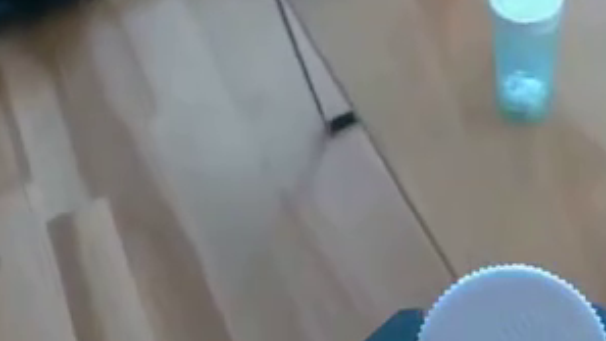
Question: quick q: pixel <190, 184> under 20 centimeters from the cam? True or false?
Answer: false

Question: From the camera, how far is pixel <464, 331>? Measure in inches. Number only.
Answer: 3.3

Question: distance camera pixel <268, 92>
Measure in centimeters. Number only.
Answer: 51.8

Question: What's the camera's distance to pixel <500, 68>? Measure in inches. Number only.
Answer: 10.3

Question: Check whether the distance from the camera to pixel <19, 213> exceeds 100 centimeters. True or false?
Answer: false

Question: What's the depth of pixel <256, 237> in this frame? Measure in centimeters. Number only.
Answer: 45.4

